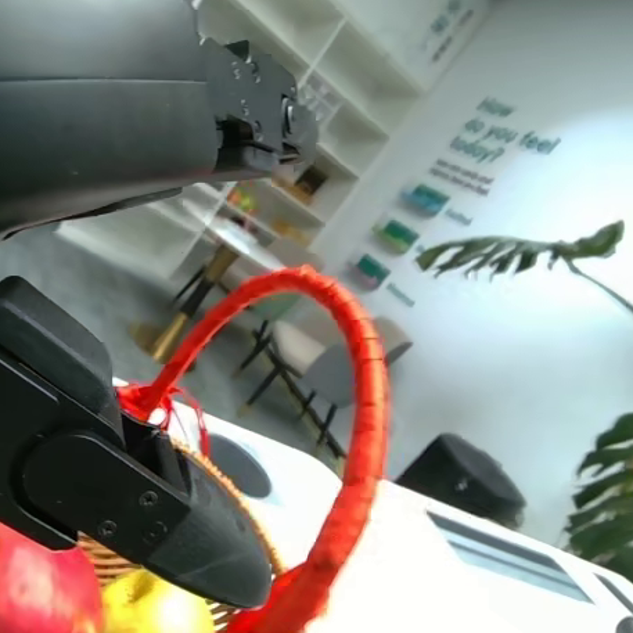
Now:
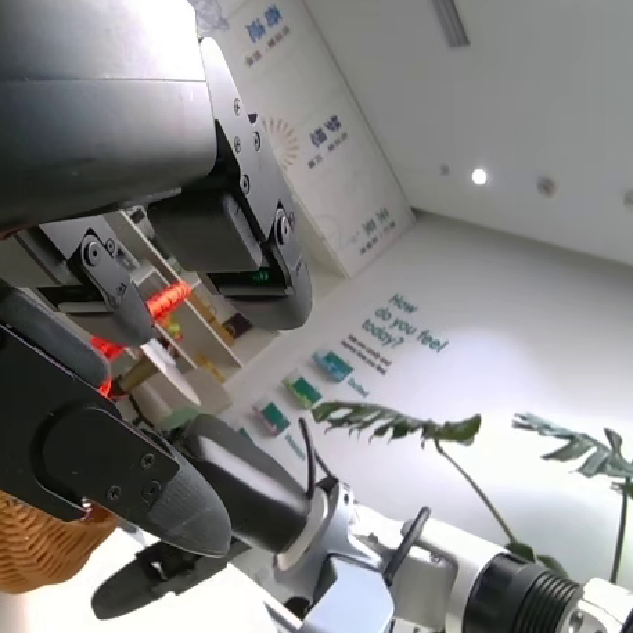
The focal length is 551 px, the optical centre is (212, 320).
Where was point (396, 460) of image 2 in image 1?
[521, 291]
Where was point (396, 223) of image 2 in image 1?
[474, 10]
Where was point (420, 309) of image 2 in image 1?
[518, 108]
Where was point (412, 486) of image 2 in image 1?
[539, 310]
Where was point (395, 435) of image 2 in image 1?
[521, 267]
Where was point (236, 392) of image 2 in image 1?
[324, 252]
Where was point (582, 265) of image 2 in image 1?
out of view
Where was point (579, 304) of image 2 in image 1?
out of view
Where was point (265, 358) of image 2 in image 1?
[348, 208]
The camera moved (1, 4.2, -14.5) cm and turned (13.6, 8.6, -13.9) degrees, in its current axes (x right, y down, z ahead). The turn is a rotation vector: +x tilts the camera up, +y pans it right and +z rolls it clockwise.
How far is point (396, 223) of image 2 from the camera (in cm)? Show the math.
In image 1: (474, 10)
Lens distortion: small
Corrected for the turn = (474, 10) rotated by (-13.6, -8.6, 13.9) degrees = (405, 227)
Parallax in x = 405 - 396 = 9 px, too small to triangulate
Depth ≈ 400.2 cm
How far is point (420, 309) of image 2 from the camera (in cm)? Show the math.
In image 1: (518, 108)
Lens distortion: small
Corrected for the turn = (518, 108) rotated by (-13.6, -8.6, 13.9) degrees = (429, 316)
Parallax in x = 429 - 420 = 9 px, too small to triangulate
Depth ≈ 340.9 cm
